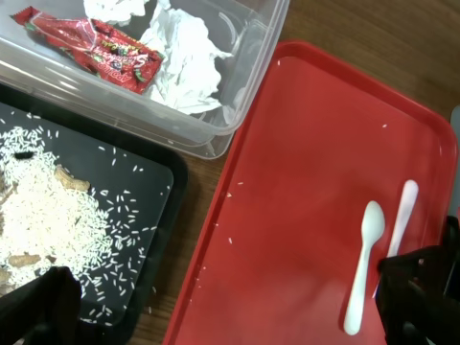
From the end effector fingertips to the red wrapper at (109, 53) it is 27.9 cm.
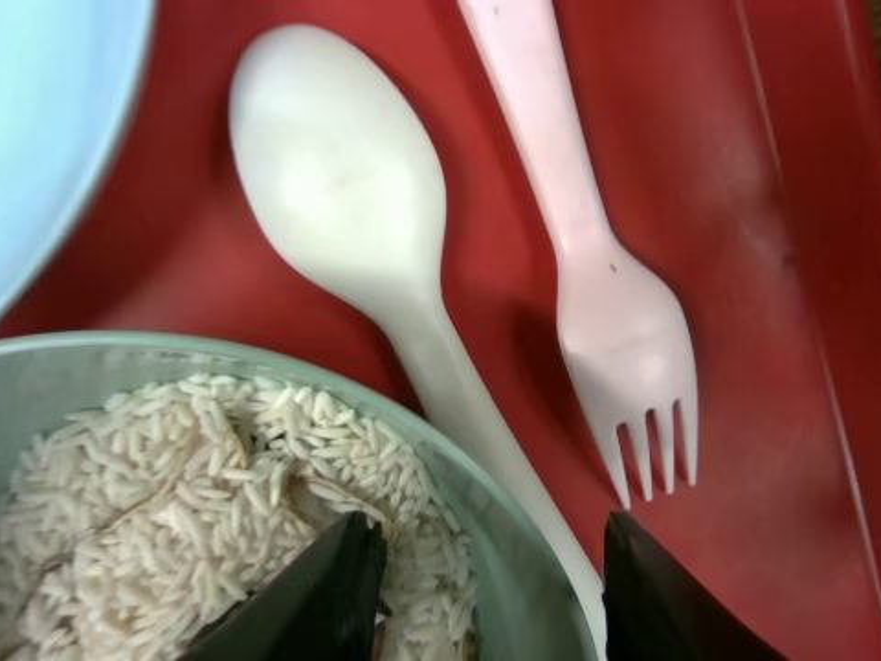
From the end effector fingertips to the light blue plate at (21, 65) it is 11.2 cm.
